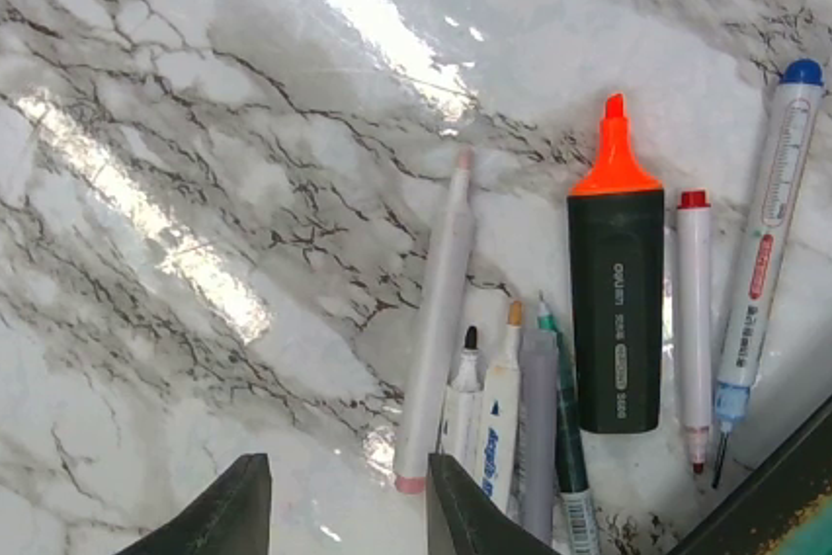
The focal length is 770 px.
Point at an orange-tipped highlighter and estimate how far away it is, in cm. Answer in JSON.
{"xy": [618, 200], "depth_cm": 21.8}
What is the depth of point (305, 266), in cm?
25.4
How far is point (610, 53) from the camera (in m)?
0.23
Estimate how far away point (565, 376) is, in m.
0.24
